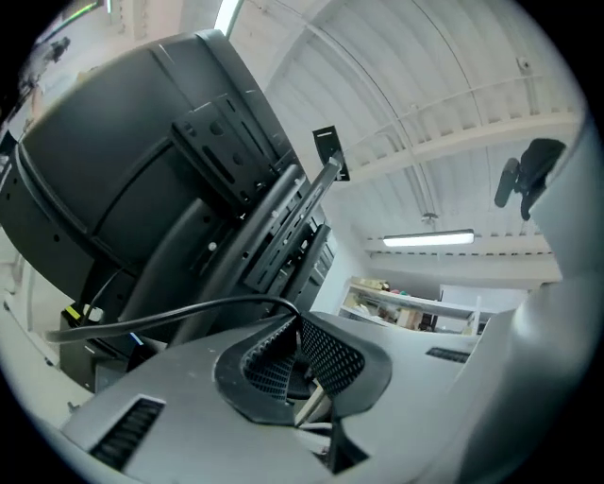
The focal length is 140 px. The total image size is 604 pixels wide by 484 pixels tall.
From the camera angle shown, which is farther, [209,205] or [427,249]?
[427,249]

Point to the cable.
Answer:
(162,319)

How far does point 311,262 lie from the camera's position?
16.50 inches

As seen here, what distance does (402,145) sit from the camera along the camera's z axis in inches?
46.44

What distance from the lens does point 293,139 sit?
5.994 ft

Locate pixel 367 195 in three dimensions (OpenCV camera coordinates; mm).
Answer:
(1036, -679, 2042)

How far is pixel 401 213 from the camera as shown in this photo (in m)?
1.95

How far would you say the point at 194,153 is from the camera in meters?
0.18

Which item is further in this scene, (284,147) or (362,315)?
(362,315)

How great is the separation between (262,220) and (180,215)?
0.17 metres

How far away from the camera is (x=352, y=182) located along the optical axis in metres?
1.85

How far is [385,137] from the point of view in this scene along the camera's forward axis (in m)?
1.22

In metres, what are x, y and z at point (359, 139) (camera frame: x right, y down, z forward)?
(0.685, -1.170, 1.408)

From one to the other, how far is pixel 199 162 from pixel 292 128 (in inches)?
80.23

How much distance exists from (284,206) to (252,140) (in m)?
0.16

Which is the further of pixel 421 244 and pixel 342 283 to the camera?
pixel 342 283

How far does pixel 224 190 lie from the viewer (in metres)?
0.24

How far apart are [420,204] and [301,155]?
6.175ft
